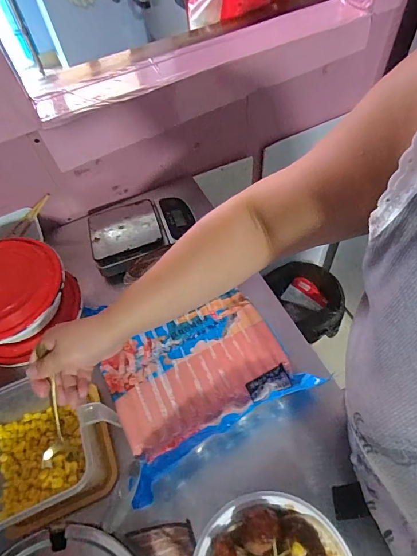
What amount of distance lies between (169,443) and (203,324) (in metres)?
0.169

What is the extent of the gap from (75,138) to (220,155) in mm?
313

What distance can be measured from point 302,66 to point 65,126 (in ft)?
1.538

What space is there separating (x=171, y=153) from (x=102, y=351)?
1.551 ft

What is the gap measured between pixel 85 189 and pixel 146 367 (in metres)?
0.384

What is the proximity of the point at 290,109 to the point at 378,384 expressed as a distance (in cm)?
70.1

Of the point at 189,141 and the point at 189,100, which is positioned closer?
the point at 189,100

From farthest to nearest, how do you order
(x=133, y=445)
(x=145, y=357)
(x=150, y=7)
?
1. (x=150, y=7)
2. (x=145, y=357)
3. (x=133, y=445)

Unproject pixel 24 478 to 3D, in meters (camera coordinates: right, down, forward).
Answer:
(-0.237, 0.258, 0.463)

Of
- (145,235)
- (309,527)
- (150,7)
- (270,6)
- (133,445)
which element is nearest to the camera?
(309,527)

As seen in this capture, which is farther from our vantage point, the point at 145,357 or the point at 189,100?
the point at 189,100

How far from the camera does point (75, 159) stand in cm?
64.2

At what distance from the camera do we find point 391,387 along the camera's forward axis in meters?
0.229

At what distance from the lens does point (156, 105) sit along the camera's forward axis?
2.078ft

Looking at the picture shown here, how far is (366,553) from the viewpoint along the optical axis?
0.451 meters

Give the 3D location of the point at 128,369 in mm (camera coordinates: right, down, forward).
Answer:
(-115, 132, 514)

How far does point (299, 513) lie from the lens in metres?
0.395

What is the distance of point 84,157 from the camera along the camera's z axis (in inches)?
25.44

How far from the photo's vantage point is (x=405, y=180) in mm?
204

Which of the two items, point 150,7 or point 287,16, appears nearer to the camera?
point 287,16

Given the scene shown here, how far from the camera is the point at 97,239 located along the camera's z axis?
24.87 inches

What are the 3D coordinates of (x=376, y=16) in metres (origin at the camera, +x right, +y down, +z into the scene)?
(0.327, -0.511, 0.702)

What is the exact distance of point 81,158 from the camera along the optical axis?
64.6 cm
